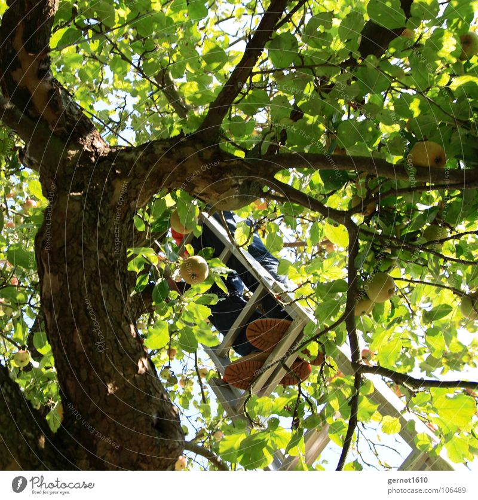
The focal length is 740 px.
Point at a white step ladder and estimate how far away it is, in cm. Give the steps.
Location: (278, 372)
Edge pixels: (180, 250), (450, 470)
Apparent span = √((450 − 180)² + (470 − 250)²) = 348 px
Real span ≈ 126.2 cm
Depth = focal length × real span ÷ apparent span = 740 × 126.2 ÷ 348 = 268.4 cm
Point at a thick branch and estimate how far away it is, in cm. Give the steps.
Location: (361, 165)
Edge pixels: (250, 158), (476, 178)
Apparent span = √((476 − 250)² + (178 − 158)²) = 227 px
Real span ≈ 56.0 cm
Depth = focal length × real span ÷ apparent span = 740 × 56.0 ÷ 227 = 182.6 cm
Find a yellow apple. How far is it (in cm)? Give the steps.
Location: (428, 154)
Edge pixels: (410, 151), (446, 157)
Apparent span = √((446 − 410)² + (157 − 151)²) = 36 px
Real span ≈ 9.0 cm
Depth = focal length × real span ÷ apparent span = 740 × 9.0 ÷ 36 = 185.0 cm
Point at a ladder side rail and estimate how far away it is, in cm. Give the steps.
Location: (343, 356)
Edge pixels: (201, 214), (452, 469)
Apparent span = √((452 − 201)² + (469 − 214)²) = 358 px
Real span ≈ 129.9 cm
Depth = focal length × real span ÷ apparent span = 740 × 129.9 ÷ 358 = 268.5 cm
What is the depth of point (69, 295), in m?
1.72
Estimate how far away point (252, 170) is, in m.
1.91
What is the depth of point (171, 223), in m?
2.19
